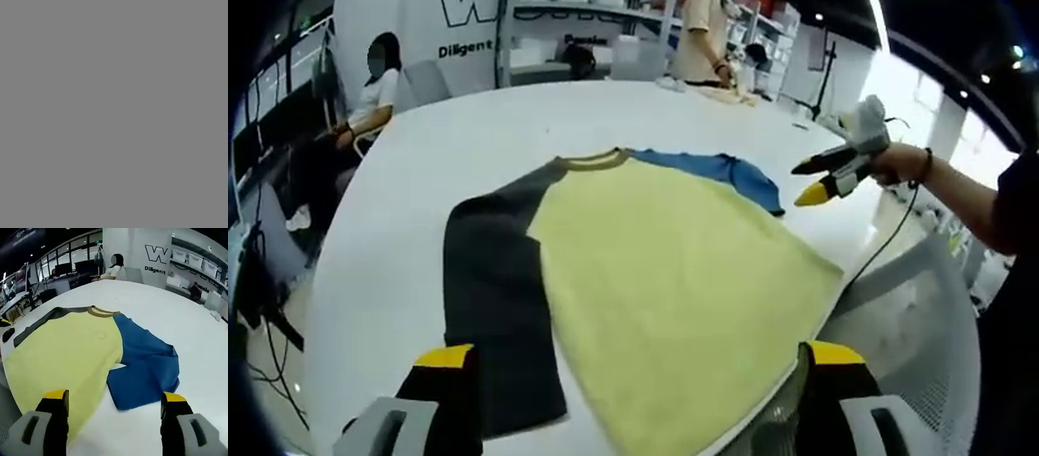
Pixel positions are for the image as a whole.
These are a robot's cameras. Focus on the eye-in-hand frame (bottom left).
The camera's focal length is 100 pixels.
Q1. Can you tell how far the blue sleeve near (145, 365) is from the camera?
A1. The depth is 203 mm.

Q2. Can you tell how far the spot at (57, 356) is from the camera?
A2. The depth is 224 mm.

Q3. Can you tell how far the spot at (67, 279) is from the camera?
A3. The depth is 1632 mm.

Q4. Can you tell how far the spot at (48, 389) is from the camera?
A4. The depth is 161 mm.

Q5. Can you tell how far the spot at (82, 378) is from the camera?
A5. The depth is 185 mm.

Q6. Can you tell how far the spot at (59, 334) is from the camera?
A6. The depth is 284 mm.

